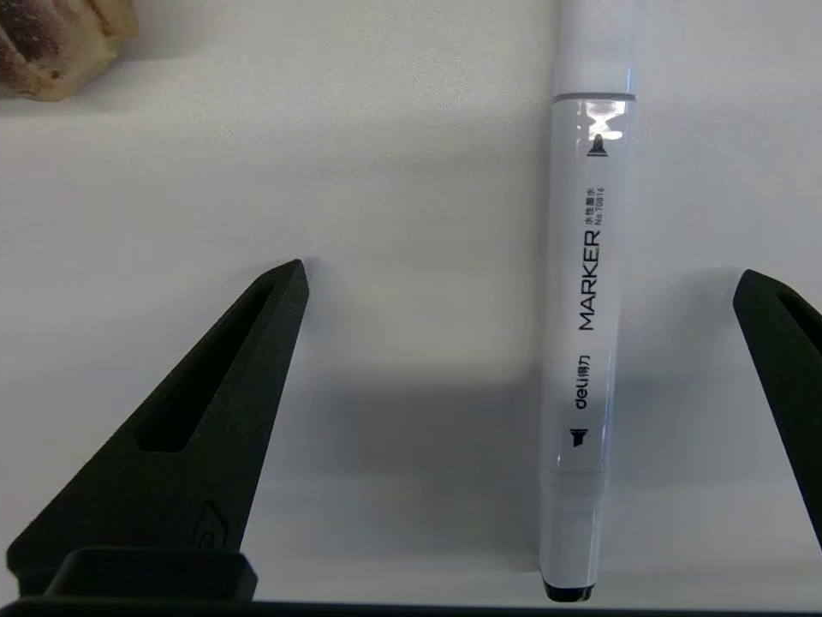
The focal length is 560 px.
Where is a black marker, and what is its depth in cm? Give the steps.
Location: (588, 299)
Endpoints: (545, 299), (621, 301)
Apparent size = sqrt((621 - 545)^2 + (301 - 299)^2) = 76 px
Actual size: about 1.6 cm
Distance = focal length * actual size / apparent size = 560 * 1.6 / 76 = 11.8 cm
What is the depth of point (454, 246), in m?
0.124
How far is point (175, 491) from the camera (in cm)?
7.0
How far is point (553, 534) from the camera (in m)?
0.127
